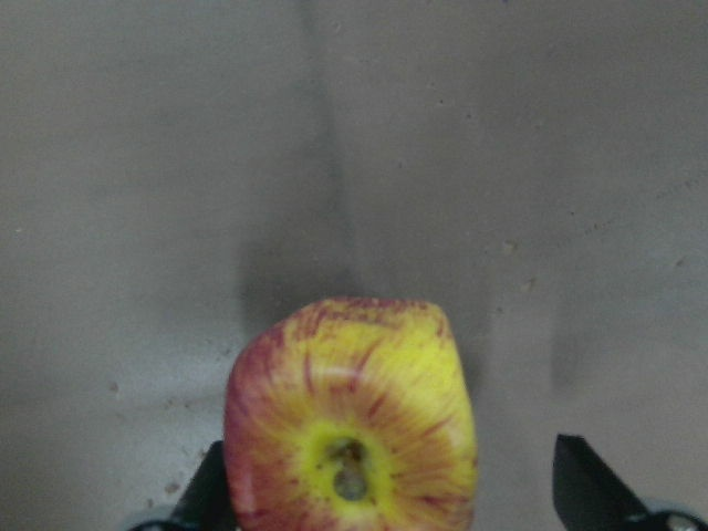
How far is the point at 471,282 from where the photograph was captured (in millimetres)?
161

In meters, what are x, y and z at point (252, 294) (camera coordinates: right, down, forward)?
(-0.034, 0.010, 0.161)

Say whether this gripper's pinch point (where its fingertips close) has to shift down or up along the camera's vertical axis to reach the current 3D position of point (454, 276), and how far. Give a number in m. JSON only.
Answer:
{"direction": "up", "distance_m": 0.056}

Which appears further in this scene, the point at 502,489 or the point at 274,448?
the point at 502,489

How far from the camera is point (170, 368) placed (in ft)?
0.536

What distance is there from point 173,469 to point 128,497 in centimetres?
1.8

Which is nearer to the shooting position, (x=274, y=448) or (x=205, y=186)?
(x=274, y=448)

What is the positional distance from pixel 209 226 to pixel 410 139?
68mm

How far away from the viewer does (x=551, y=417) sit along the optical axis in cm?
16.5

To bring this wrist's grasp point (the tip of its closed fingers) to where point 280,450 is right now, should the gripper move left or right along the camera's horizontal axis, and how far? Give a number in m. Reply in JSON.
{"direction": "left", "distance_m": 0.027}

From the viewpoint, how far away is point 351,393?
0.334 ft

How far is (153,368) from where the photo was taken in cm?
16.3

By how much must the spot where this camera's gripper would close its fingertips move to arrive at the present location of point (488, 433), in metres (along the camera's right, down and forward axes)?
(0.030, -0.005, 0.006)

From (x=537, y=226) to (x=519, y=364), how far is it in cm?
4.4

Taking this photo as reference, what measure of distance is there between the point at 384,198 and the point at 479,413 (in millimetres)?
75

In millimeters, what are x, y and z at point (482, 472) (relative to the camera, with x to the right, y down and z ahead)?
(40, 69, 166)

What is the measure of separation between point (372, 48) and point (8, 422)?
0.546ft

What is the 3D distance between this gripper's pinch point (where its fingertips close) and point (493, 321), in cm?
5.2

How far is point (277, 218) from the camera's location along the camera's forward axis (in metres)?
0.160

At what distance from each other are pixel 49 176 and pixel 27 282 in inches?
1.35

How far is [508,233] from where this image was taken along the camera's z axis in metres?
0.160

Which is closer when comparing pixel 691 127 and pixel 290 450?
pixel 290 450

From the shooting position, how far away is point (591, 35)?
6.13 inches

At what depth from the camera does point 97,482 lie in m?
0.166

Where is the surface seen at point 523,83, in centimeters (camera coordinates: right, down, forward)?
(5.0, -5.5, 15.7)
